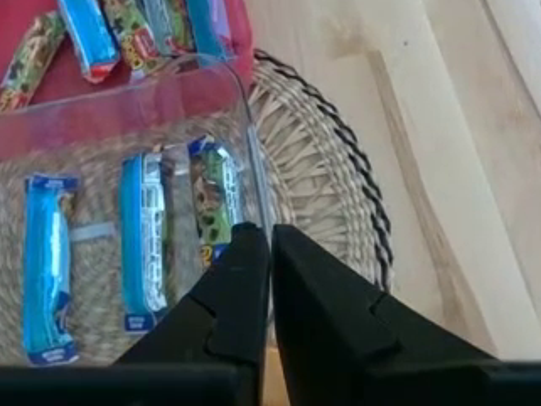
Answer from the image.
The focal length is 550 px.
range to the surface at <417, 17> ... 44.1 centimetres
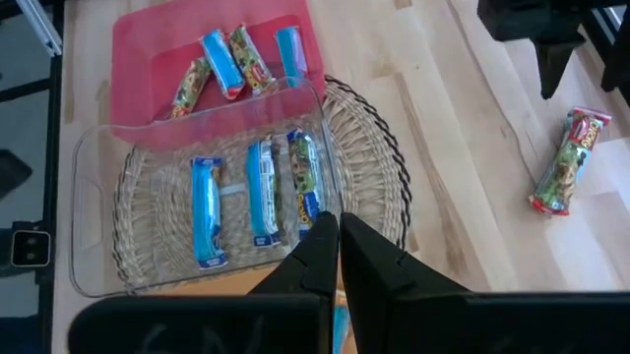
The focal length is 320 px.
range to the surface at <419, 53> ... 41.7 centimetres
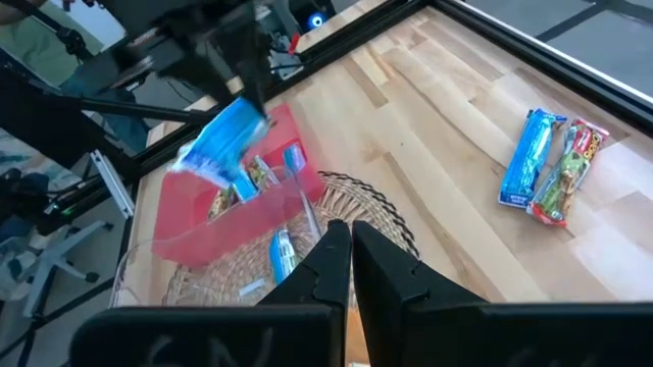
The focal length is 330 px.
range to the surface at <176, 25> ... 22.8 centimetres
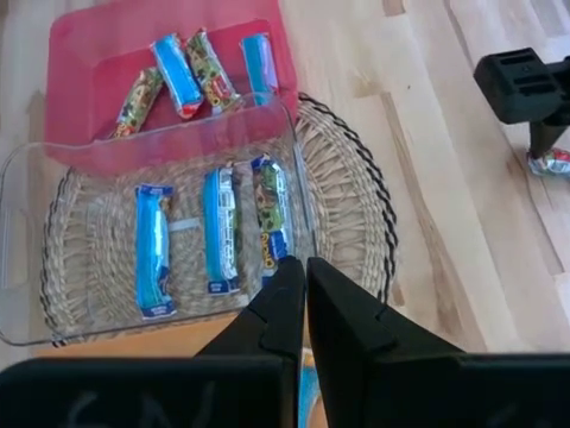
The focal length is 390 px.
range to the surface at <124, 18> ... 44.4 centimetres
